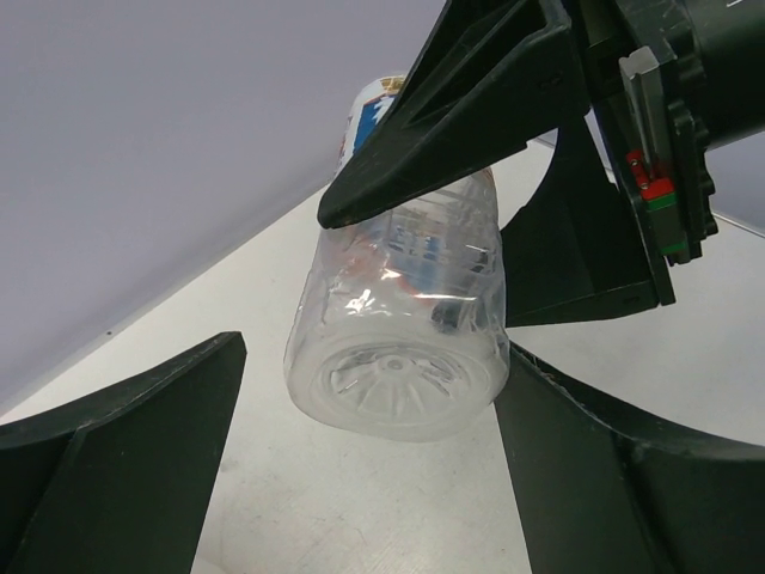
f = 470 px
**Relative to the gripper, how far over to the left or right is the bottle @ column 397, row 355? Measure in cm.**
1.0 to the right

